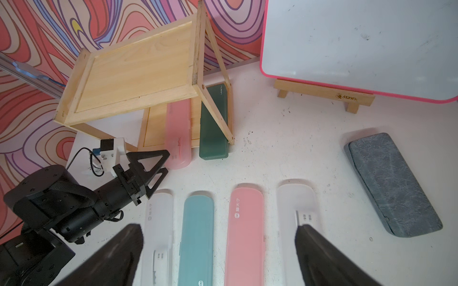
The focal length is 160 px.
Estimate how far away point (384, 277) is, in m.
0.26
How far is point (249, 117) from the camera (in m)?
0.44
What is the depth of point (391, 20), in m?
0.26
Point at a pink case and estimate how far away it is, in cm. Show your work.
Location: (245, 250)
Opposite edges: (227, 236), (263, 237)
Size in the image = sqrt((263 - 227)^2 + (237 - 236)^2) = 36 px
Real size: about 7.5 cm
Depth = focal length * real size / size in the image = 160 * 7.5 / 36 = 33.3 cm
